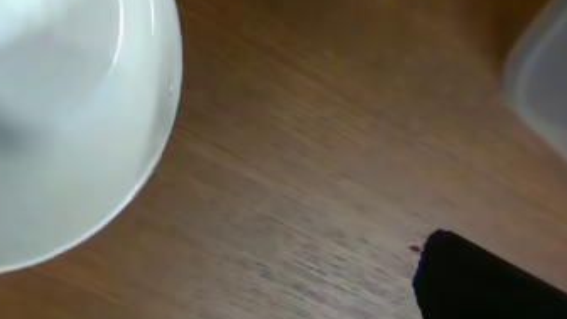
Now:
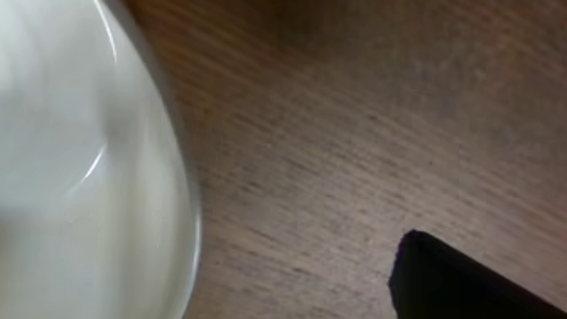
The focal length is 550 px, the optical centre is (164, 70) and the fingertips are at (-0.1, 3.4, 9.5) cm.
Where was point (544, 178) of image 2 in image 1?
[421, 103]
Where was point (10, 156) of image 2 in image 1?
[41, 79]
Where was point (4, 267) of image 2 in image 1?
[29, 167]
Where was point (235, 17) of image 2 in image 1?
out of view
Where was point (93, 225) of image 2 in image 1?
[100, 131]
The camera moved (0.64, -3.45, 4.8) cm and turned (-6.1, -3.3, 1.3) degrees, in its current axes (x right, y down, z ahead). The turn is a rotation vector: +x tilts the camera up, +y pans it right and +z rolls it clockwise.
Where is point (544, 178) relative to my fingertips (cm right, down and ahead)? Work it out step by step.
Same point in image 1: (421, 103)
Lens distortion: small
Corrected for the turn = (421, 103) rotated by (6.1, 3.3, -1.3) degrees = (461, 38)
Disparity in y = 38 - 178 = -140 px
Pixels from centre = 38 - 70 = -32 px
Depth = (focal length × move down - pixels from centre × move ahead) / disparity = (550 × (-3.45) - (-32) × 4.8) / (-140) = (-1897.5 - (-153.6)) / (-140) = -1743.9 / (-140) = 12.5 cm
Right of the camera ≈ 8.8 cm
Down from the camera ≈ 2.5 cm
Offset = (right, down, depth) - fingertips = (8.8, 2.5, 12.5) - (-0.1, 3.4, 9.5) = (8.9, -0.9, 3.0) cm
Between the fingers? no
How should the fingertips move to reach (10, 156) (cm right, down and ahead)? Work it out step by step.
Same point in image 1: (41, 79)
Lens distortion: small
Corrected for the turn = (41, 79) rotated by (6.1, 3.3, -1.3) degrees = (73, 23)
Disparity in y = 23 - 156 = -133 px
Pixels from centre = 23 - 70 = -47 px
Depth = (focal length × move down - pixels from centre × move ahead) / disparity = (550 × (-3.45) - (-47) × 4.8) / (-133) = (-1897.5 - (-225.6)) / (-133) = -1671.9 / (-133) = 12.6 cm
Right of the camera = (x - centre x) × depth / focal length = (10 - 164) × 12.6 / 550 = -3.5 cm
Down from the camera = (y - centre y) × depth / focal length = (156 - 70) × 12.6 / 550 = 2.0 cm
Offset = (right, down, depth) - fingertips = (-3.5, 2.0, 12.6) - (-0.1, 3.4, 9.5) = (-3.4, -1.4, 3.1) cm
Between the fingers? no
